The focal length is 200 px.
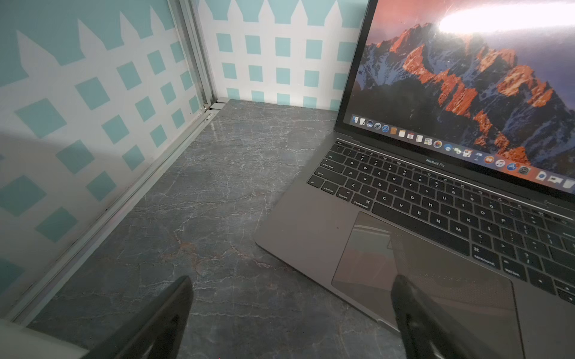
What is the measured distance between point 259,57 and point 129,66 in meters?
0.218

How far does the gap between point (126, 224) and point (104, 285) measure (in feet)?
0.200

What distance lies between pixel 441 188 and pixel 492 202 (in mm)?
55

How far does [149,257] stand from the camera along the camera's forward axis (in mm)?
196

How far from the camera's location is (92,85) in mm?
251

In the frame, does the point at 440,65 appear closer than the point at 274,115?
Yes

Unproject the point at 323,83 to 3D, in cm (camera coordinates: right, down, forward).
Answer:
(6.8, -17.4, 41.1)

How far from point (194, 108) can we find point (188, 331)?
1.342ft

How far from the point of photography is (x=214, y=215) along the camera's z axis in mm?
230

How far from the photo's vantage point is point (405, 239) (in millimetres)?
209

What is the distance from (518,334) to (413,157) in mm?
193

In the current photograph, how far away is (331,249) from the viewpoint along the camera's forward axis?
0.202m

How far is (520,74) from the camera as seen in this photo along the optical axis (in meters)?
0.217

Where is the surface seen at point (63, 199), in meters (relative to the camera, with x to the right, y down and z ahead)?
(-0.269, 0.029, 0.238)

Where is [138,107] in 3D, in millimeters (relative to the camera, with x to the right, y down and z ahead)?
(-240, -98, 316)

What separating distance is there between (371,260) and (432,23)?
266mm

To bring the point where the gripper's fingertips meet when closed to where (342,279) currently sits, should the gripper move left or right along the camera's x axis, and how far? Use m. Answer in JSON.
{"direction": "right", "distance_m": 0.047}

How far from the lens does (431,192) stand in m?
0.250

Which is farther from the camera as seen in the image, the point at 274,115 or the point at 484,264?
the point at 274,115

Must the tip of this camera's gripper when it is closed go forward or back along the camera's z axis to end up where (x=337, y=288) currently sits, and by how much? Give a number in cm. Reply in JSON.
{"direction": "forward", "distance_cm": 8.2}

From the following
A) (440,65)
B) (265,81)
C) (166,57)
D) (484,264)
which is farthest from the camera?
(265,81)

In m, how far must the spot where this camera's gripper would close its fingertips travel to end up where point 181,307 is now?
0.049

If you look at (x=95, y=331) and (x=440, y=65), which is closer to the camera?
(x=95, y=331)

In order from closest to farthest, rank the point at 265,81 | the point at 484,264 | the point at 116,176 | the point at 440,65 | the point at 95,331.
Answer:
the point at 95,331, the point at 484,264, the point at 440,65, the point at 116,176, the point at 265,81

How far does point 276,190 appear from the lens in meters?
0.256

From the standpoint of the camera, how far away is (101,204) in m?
0.280

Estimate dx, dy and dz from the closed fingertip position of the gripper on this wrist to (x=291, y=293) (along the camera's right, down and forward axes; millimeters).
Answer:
(1, 47, 80)
